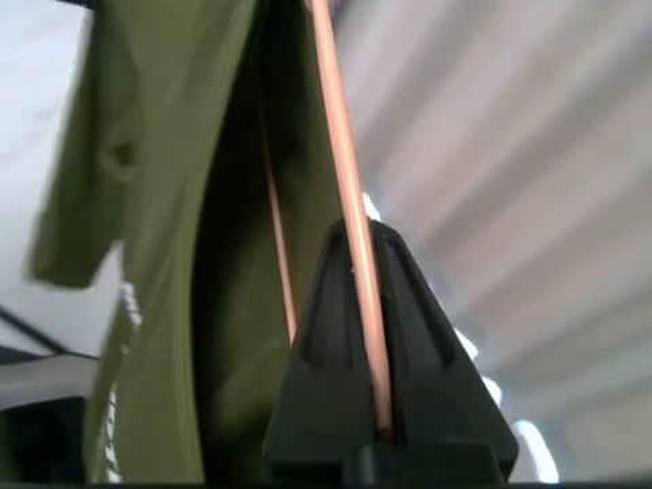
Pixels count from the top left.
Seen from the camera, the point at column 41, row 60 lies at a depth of 142.4 centimeters.
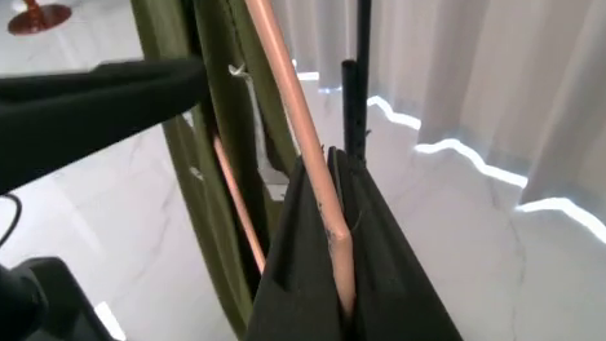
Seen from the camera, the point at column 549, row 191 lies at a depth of 131.2 centimeters.
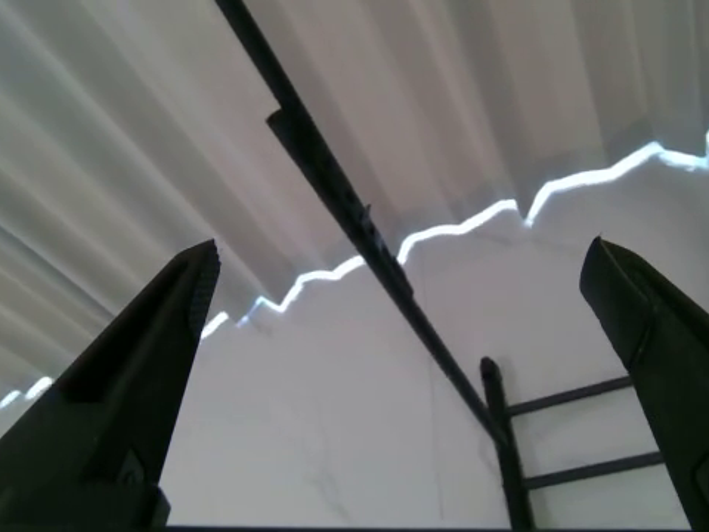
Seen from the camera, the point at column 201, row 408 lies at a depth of 142.9 centimeters.
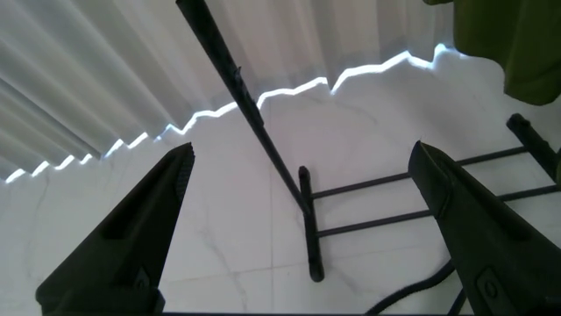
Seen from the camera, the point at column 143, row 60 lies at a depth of 123.2 centimeters.
